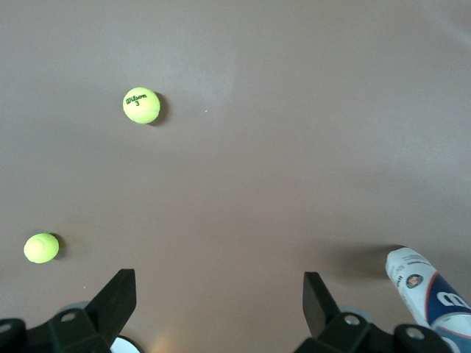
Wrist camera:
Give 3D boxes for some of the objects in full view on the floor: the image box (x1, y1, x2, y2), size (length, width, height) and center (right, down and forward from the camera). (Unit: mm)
yellow tennis ball: [123, 87, 160, 124]; [65, 62, 62]; [-175, -139, 560] mm

